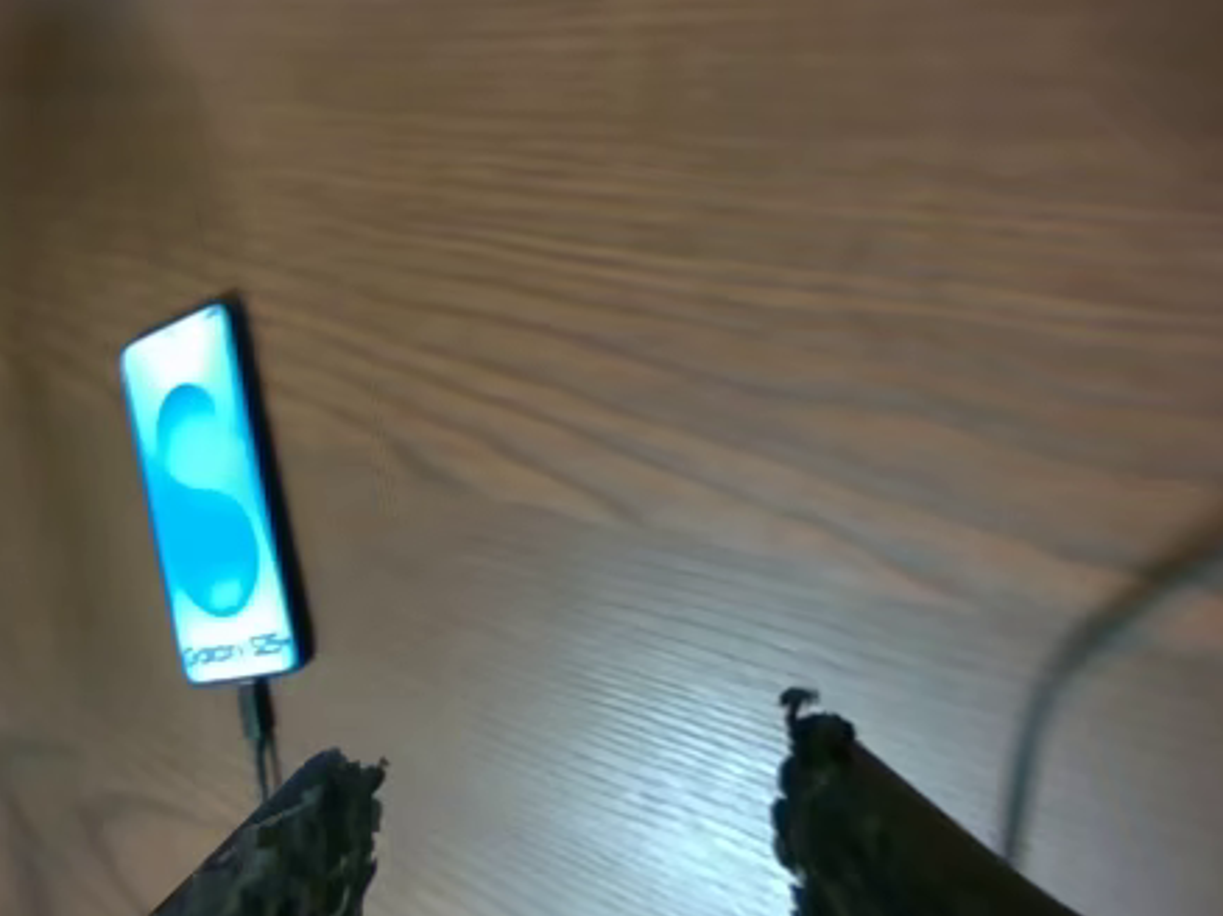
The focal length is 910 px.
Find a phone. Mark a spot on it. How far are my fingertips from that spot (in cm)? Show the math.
Where the fingertips would meet: at (540, 812), depth ≈ 9.5 cm
Phone: at (205, 451), depth ≈ 38.3 cm
Ahead = object depth - fingertip depth = 38.3 - 9.5 = 28.8 cm
Right of the fingertips ≈ -14.2 cm
Down from the fingertips ≈ -4.7 cm
Straight-line distance = √(ahead² + right² + down²) = √(28.8² + (-14.2)² + (-4.7)²) = 32.5 cm
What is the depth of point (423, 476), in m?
0.339
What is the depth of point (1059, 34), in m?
0.232
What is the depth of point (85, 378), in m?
0.432
